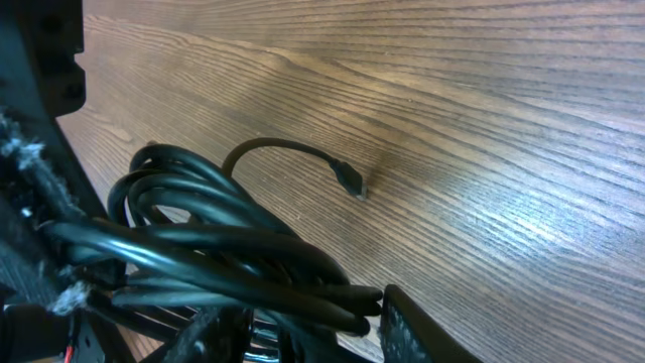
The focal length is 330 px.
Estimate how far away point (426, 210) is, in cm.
21.2
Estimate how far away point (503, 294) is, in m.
0.179
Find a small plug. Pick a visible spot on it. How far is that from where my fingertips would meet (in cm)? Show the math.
Where the fingertips would meet: pixel (318, 300), depth: about 9.5 cm
Small plug: pixel (350, 177), depth: about 23.8 cm
Forward = object depth - fingertip depth = 23.8 - 9.5 = 14.3 cm
Right of the fingertips: about 2.2 cm
Down from the fingertips: about -3.6 cm
Straight-line distance = sqrt(forward^2 + right^2 + down^2) = sqrt(14.3^2 + 2.2^2 + (-3.6)^2) = 14.9 cm
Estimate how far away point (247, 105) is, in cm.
33.4
